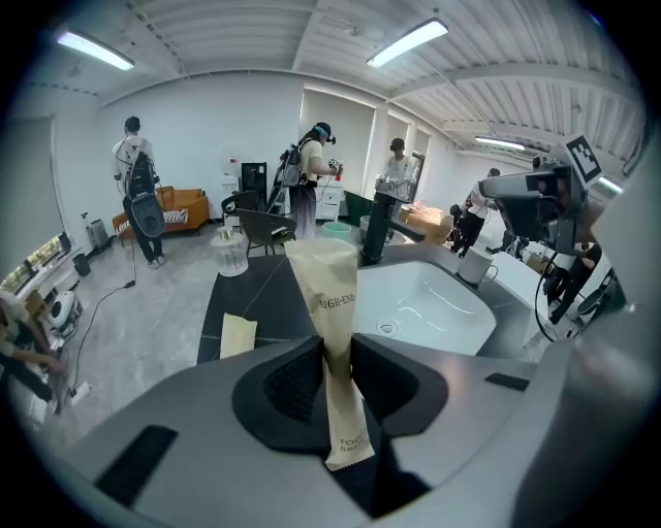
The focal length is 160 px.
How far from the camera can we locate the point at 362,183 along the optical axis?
128.95 inches

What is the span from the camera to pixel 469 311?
0.31 metres

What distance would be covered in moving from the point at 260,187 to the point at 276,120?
1220mm

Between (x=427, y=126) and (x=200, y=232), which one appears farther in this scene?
(x=427, y=126)

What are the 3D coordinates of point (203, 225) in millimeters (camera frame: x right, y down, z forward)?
(-2252, -612, 2284)

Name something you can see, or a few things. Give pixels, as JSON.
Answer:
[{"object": "toothbrush packet", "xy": [333, 310]}]

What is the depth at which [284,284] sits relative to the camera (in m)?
0.31

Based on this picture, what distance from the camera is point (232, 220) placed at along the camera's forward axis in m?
2.32

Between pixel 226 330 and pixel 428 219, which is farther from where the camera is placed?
pixel 428 219

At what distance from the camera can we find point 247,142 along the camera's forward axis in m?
2.01

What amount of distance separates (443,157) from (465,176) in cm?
97.4

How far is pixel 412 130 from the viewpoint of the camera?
9.202 ft

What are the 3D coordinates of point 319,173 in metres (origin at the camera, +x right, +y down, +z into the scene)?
(-0.109, -0.807, 1.349)

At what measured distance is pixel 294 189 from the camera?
145.3 cm

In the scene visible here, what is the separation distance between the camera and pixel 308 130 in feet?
7.60

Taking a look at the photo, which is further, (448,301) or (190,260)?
(190,260)

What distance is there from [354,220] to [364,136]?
1823mm

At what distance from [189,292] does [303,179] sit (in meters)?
1.48
